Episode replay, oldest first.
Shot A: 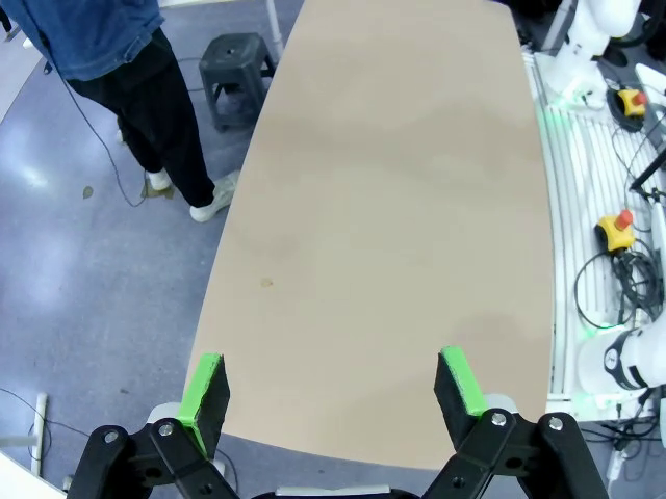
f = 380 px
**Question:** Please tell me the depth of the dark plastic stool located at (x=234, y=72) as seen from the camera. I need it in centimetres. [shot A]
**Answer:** Around 146 cm.

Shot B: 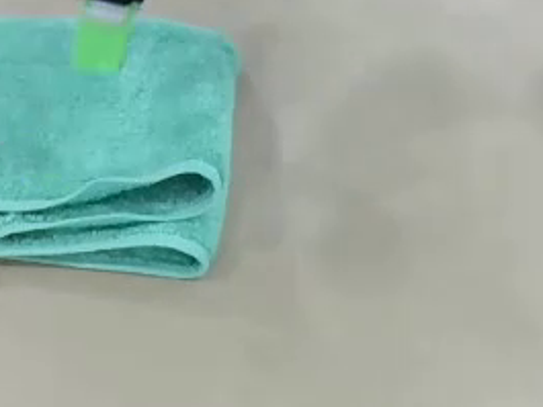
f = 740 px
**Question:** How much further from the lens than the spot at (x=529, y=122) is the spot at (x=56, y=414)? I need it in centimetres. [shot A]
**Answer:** Around 66 cm.

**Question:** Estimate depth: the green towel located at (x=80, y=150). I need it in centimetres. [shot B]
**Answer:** Around 42 cm.

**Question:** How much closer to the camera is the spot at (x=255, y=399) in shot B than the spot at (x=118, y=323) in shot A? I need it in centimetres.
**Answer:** 117 cm.

